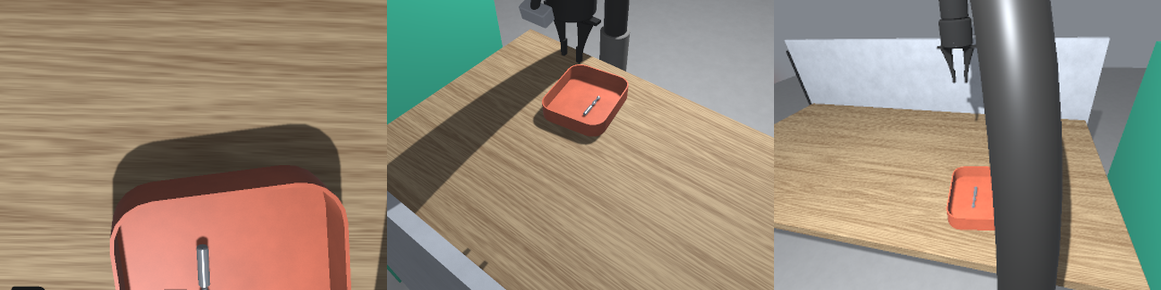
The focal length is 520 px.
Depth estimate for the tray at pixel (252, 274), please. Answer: about 421 mm
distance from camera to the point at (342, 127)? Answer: about 399 mm
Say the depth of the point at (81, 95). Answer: about 372 mm
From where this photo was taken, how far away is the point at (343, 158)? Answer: about 405 mm
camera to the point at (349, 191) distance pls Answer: about 413 mm
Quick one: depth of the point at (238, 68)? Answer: about 379 mm
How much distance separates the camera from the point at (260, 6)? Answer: about 368 mm
